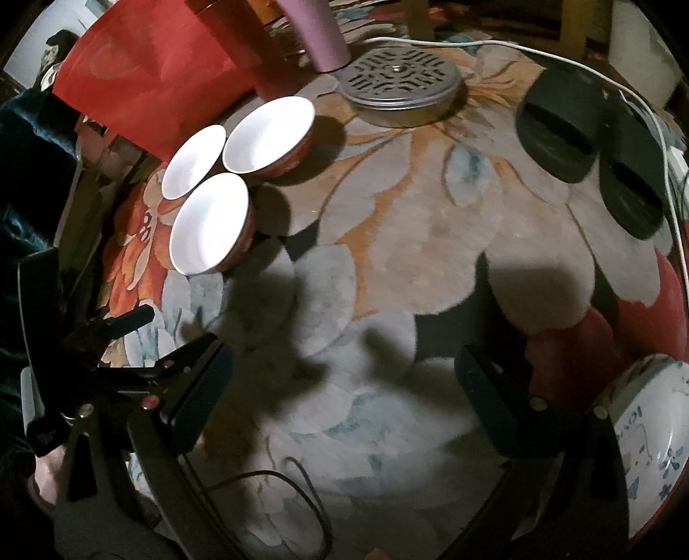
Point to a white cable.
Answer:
[646, 107]

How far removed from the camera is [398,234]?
0.22m

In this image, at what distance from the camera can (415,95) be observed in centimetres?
20.6

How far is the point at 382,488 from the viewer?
15.9 cm

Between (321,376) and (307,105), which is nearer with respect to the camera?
(321,376)

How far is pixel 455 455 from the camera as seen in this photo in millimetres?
152

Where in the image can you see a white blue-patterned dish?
[646,434]

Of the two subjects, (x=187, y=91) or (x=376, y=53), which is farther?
(x=187, y=91)

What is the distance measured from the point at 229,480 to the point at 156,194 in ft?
1.51

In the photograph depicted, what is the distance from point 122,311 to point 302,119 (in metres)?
0.41

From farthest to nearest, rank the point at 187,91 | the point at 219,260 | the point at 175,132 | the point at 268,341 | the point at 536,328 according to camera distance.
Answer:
the point at 175,132
the point at 187,91
the point at 268,341
the point at 219,260
the point at 536,328

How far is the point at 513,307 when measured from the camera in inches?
6.66

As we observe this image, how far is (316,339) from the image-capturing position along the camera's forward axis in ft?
0.70

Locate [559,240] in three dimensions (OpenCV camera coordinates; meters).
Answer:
(0.187, -0.028, 0.167)

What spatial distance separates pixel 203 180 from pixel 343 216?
0.17 m

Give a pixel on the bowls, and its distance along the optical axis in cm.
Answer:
(194, 160), 31.1 cm

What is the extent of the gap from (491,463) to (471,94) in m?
0.37

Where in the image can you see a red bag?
[146, 73]

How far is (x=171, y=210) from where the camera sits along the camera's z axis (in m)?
0.34

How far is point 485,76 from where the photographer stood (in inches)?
9.17

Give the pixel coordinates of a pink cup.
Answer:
(318, 35)

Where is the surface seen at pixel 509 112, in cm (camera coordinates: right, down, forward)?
(19.0, -18.2, 21.1)
